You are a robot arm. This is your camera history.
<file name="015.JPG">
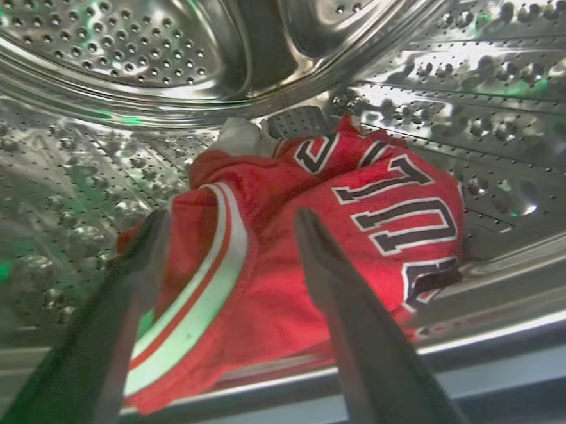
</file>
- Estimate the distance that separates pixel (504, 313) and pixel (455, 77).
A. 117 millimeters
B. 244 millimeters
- B.
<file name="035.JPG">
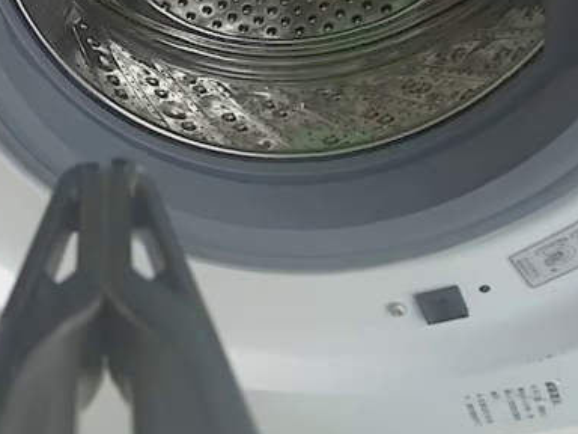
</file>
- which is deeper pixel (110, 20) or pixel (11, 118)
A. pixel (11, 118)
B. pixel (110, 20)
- B.
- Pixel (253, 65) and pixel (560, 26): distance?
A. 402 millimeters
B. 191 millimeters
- A.
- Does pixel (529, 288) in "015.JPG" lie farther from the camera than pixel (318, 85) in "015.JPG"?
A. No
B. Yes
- A.
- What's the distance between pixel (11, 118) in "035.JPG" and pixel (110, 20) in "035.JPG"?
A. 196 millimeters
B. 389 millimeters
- B.
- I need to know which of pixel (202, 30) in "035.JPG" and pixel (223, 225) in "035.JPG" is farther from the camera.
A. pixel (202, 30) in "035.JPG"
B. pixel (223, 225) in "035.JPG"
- A.
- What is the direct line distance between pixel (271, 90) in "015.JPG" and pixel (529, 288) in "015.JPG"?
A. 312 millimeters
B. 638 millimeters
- A.
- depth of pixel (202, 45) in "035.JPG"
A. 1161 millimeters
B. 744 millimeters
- B.
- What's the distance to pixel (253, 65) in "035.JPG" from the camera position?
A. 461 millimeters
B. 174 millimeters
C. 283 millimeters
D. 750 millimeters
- D.
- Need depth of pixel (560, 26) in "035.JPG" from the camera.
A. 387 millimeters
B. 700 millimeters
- A.
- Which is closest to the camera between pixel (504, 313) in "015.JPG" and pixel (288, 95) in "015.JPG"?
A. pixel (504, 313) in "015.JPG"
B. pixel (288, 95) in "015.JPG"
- A.
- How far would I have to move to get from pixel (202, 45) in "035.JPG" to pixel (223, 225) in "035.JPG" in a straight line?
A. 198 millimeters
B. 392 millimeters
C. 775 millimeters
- B.
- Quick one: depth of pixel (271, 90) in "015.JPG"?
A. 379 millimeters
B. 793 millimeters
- A.
